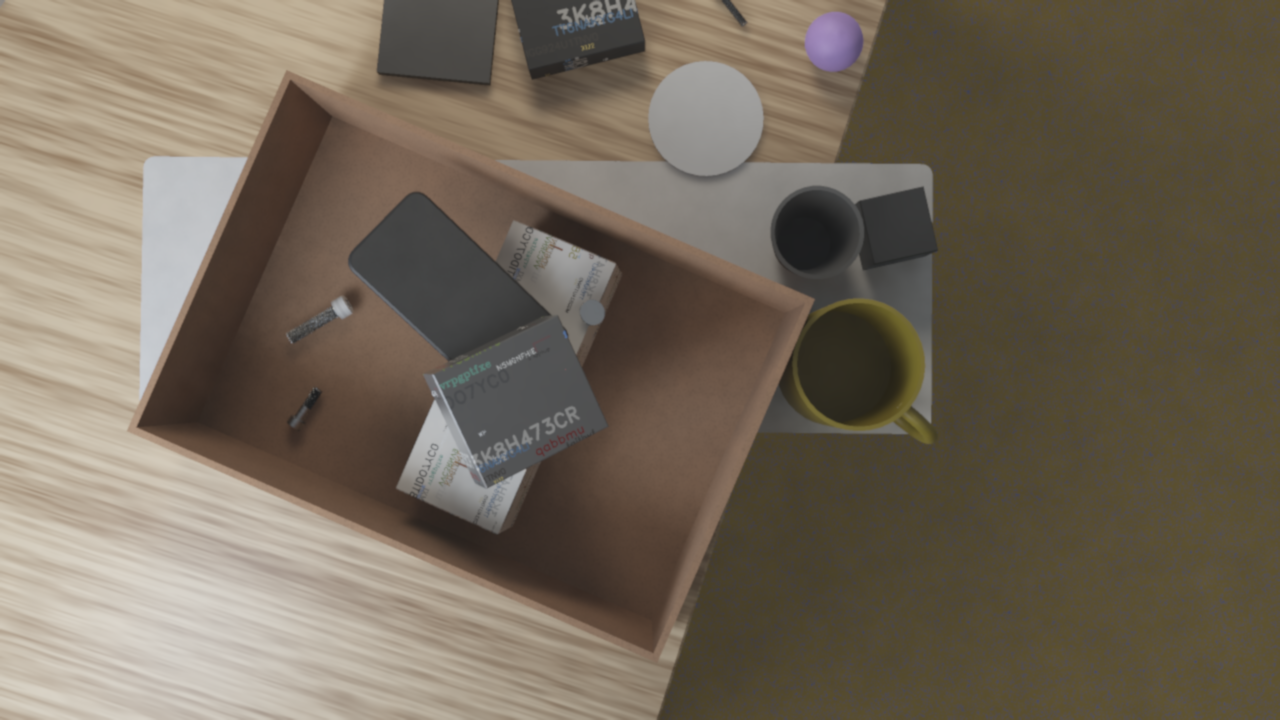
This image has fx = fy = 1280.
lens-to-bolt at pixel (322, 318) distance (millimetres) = 947
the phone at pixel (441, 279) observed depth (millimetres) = 863
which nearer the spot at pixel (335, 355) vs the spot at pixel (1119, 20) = spot at pixel (335, 355)
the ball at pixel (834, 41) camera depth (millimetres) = 924
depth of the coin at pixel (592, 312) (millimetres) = 887
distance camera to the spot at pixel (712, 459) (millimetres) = 957
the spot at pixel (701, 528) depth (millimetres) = 880
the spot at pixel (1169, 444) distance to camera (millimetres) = 1645
